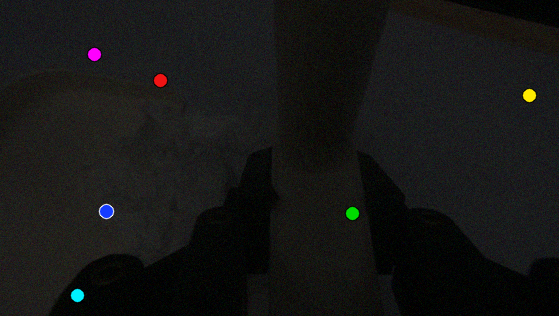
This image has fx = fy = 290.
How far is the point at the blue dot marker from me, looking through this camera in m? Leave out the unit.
0.168
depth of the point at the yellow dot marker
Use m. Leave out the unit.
0.236
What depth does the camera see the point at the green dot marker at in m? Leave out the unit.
0.079
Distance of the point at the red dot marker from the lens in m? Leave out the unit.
0.233
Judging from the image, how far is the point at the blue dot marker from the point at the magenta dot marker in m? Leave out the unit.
0.159
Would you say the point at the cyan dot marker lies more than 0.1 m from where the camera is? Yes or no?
No
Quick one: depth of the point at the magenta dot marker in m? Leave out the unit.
0.250
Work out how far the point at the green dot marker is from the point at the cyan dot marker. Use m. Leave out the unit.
0.064
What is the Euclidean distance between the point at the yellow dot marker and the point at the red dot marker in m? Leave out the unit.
0.305
